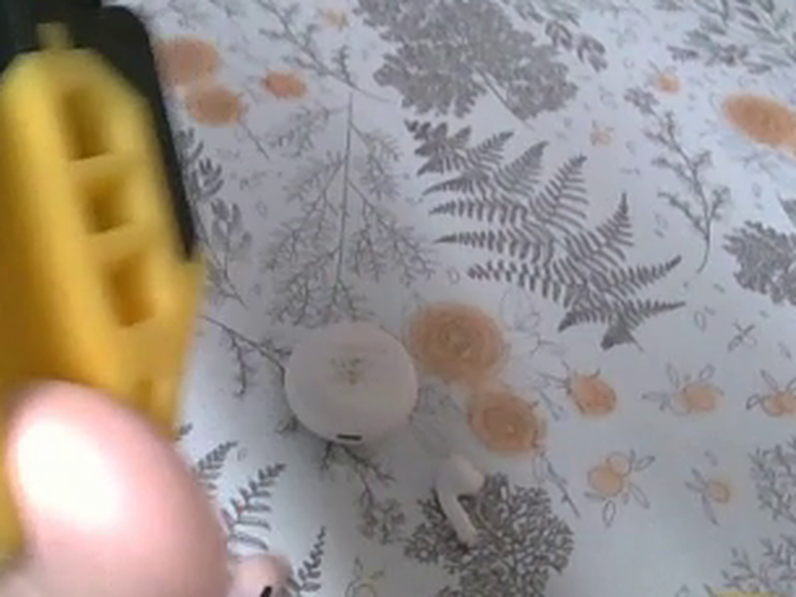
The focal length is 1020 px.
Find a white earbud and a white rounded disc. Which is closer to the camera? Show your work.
White earbud: pixel (259, 577), depth: about 33.4 cm
White rounded disc: pixel (353, 379), depth: about 37.3 cm
Depths: 33.4 < 37.3
Answer: white earbud
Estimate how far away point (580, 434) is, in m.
0.390
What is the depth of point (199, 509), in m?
0.127
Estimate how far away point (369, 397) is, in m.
0.370
